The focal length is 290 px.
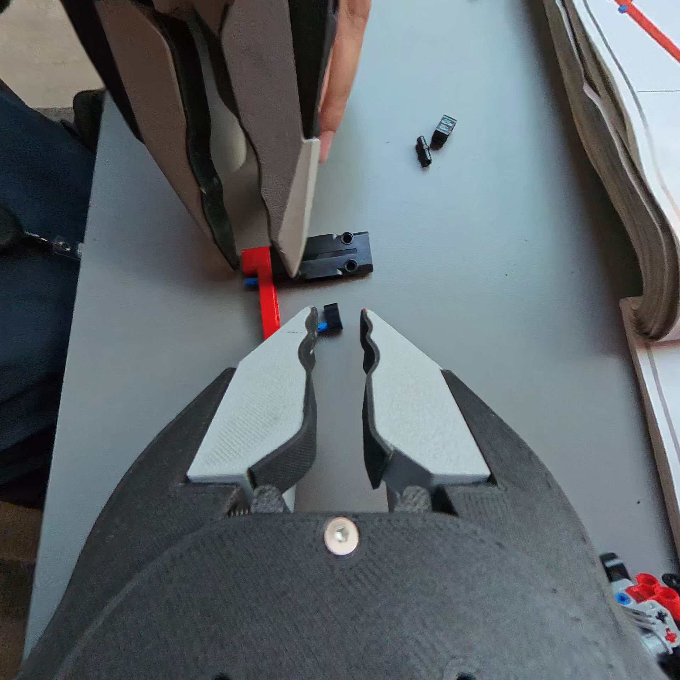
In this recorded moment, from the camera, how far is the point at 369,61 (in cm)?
17.7

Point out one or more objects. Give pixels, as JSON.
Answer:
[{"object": "blue pin", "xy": [322, 325]}]

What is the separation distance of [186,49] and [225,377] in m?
0.121

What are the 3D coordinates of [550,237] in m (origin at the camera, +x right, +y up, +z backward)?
(0.118, 0.057, -0.159)

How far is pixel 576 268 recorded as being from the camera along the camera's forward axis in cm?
15.7

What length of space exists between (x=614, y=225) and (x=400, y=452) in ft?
0.613

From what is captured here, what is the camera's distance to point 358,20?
111 mm

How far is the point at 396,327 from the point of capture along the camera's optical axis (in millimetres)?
160

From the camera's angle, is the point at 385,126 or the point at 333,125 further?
the point at 385,126

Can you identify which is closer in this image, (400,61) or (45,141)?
(400,61)

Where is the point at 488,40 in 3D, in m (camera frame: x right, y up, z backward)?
(0.090, 0.181, -0.173)

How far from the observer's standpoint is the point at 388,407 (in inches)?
3.17

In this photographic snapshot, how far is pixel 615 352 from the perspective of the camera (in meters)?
0.151

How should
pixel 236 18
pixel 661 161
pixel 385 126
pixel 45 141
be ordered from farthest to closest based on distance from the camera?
pixel 45 141 > pixel 385 126 > pixel 661 161 > pixel 236 18

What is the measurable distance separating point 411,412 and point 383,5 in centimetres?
25.2

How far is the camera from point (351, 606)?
0.042 metres

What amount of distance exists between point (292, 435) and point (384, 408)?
26mm

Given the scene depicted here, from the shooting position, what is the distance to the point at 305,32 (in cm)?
8.9
